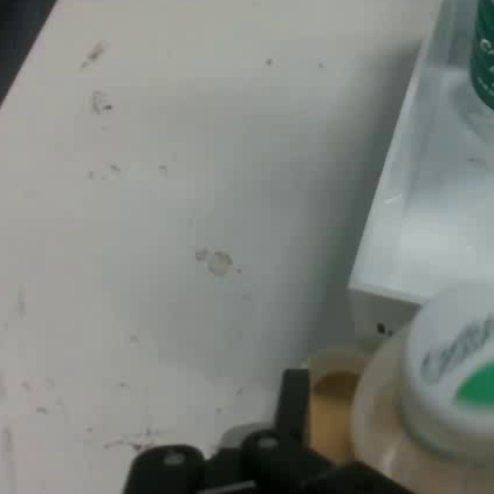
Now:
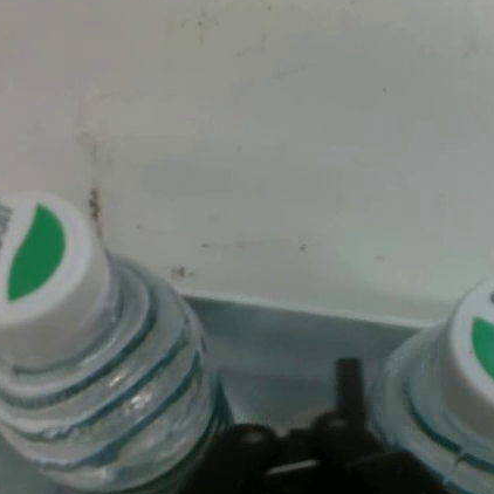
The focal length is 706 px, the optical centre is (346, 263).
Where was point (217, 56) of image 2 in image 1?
out of view
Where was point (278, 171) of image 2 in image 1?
out of view
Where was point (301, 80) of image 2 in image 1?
out of view
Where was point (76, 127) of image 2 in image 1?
out of view
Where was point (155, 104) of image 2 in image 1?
out of view
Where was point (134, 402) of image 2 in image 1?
out of view
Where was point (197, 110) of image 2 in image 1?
out of view
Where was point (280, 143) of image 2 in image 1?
out of view
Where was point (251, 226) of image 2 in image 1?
out of view
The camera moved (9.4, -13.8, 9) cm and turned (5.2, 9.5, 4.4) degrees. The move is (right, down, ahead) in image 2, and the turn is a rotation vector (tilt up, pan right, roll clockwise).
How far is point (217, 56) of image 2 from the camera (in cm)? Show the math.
In image 1: out of view, so can't triangulate
Depth by eye ≈ 42.0 cm
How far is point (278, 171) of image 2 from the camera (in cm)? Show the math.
In image 1: out of view, so can't triangulate
Depth by eye ≈ 38.3 cm
